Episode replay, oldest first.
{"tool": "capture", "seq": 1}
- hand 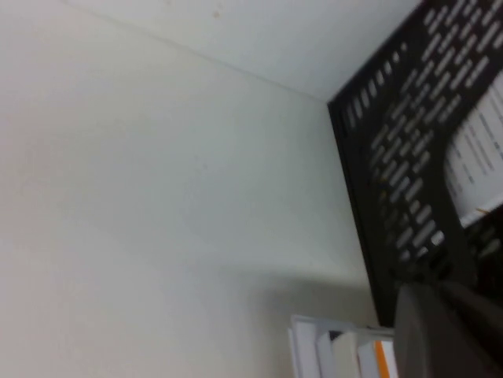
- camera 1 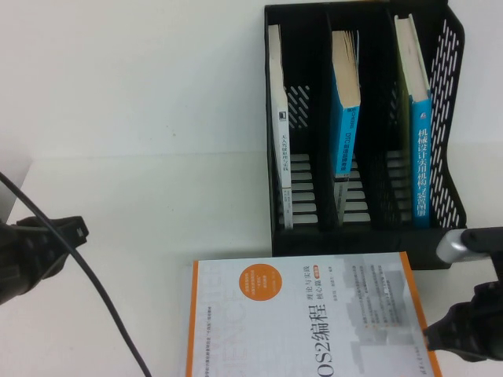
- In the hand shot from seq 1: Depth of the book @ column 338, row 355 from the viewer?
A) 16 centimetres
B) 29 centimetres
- B) 29 centimetres
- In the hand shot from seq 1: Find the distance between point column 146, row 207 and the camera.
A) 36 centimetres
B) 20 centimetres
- A) 36 centimetres
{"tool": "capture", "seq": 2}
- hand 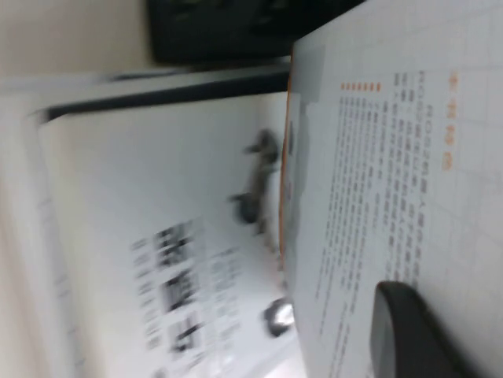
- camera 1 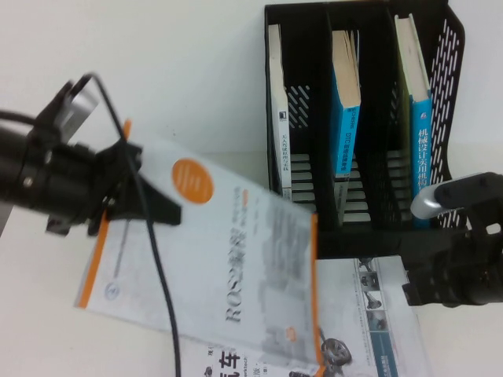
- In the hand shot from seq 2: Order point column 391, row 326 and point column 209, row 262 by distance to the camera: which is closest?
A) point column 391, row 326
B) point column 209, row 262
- A) point column 391, row 326
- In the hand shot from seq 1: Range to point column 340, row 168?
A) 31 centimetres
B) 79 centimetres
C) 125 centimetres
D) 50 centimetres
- D) 50 centimetres
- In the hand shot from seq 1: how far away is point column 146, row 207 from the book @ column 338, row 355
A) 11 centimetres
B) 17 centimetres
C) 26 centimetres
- B) 17 centimetres
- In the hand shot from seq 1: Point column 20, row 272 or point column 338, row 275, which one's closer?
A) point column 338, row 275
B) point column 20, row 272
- B) point column 20, row 272
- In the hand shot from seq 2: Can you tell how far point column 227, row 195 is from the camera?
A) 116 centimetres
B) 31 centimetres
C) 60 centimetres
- B) 31 centimetres
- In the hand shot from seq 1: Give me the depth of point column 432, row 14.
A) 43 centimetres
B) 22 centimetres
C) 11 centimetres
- A) 43 centimetres
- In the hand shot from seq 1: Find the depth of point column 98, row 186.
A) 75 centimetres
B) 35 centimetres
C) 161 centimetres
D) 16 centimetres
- B) 35 centimetres
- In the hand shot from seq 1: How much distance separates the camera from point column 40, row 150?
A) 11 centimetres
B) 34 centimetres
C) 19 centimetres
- B) 34 centimetres
